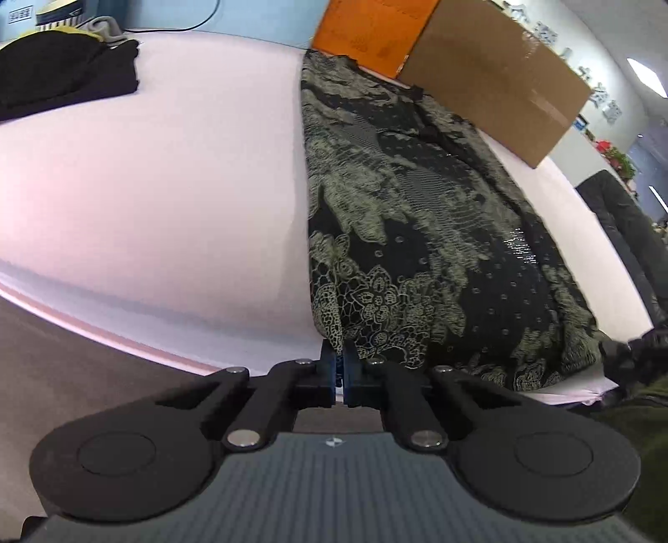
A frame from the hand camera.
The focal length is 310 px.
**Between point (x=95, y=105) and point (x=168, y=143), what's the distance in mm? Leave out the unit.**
118

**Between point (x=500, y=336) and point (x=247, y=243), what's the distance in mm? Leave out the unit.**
182

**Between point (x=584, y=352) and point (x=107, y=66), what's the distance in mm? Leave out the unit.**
598

